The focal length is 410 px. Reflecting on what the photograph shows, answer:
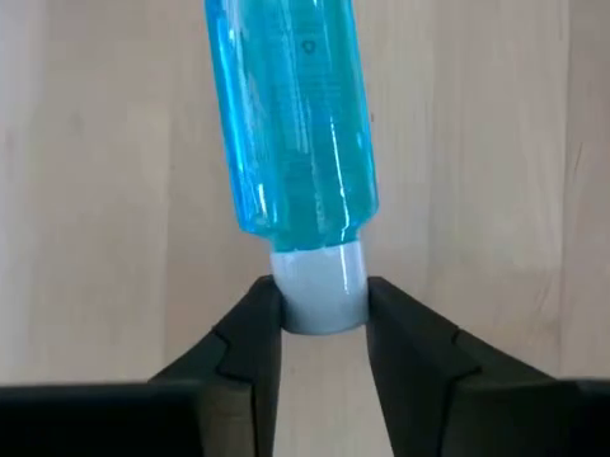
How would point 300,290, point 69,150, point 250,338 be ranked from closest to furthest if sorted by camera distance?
point 250,338 < point 300,290 < point 69,150

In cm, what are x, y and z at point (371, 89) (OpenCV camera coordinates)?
(2.3, -4.9, 14.6)

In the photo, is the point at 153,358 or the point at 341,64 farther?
the point at 153,358

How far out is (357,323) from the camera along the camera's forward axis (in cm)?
9.5

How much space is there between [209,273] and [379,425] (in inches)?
3.18

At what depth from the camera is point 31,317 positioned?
143 millimetres

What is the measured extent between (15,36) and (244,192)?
12.2 cm

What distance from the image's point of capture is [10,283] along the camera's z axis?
143 mm

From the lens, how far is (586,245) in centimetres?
14.8

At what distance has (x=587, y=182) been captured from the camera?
0.148 m

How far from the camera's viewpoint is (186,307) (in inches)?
5.68

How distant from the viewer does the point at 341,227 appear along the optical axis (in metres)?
0.090

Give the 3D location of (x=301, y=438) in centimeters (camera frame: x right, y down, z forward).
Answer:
(-0.1, 7.4, 14.6)

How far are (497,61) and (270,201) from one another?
0.110 metres

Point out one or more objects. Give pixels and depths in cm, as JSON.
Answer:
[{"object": "small teal tube", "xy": [292, 121], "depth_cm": 8.7}]

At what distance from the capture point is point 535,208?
148 millimetres

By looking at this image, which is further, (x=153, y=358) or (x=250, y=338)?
(x=153, y=358)

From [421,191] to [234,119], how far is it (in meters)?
0.081
